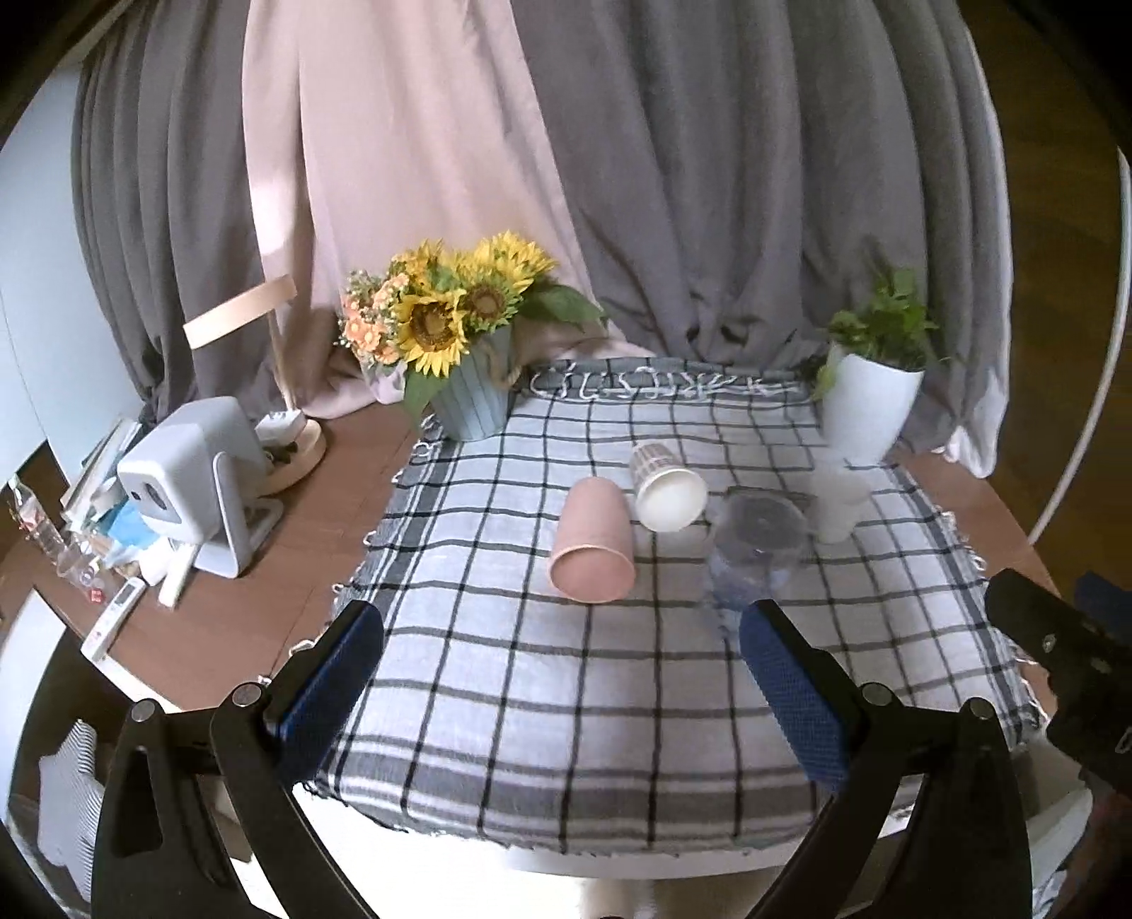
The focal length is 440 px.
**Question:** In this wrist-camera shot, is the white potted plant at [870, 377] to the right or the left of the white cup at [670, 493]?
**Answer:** right

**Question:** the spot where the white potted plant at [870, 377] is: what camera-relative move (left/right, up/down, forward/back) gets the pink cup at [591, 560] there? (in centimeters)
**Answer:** right by 35.6 centimeters; up by 20.0 centimeters; forward by 3.5 centimeters

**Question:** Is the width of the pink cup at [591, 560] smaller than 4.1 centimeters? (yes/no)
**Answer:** no

